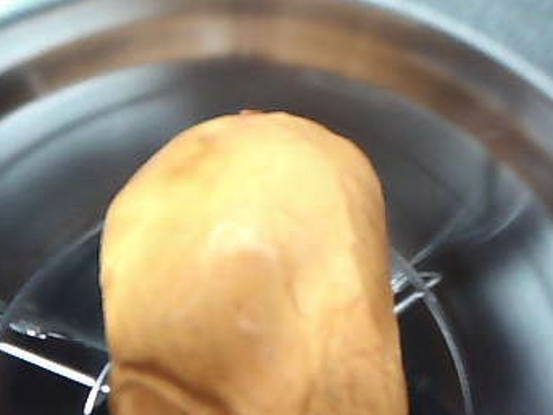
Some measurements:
- point (387, 325) camera distance (centimetres): 11.0
- pixel of the potato: (253, 372)
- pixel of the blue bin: Not found
- point (332, 380) camera distance (centimetres): 10.4
